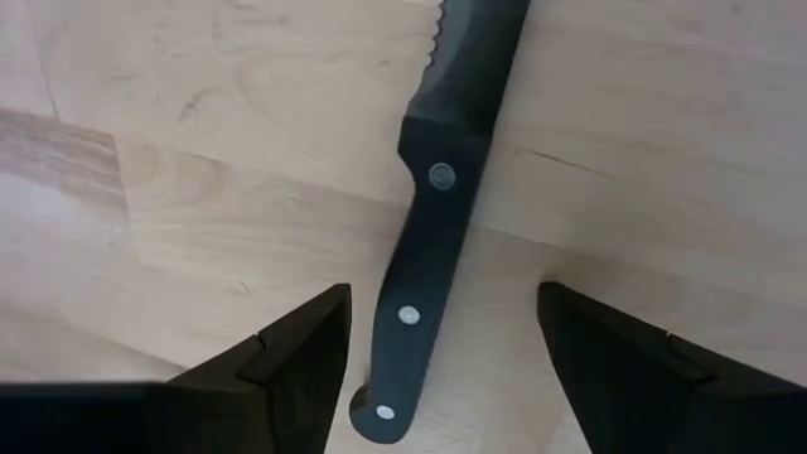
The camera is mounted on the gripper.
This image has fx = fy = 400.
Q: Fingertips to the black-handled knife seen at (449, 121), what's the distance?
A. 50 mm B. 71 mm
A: A
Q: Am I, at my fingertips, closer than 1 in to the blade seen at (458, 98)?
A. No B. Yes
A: A
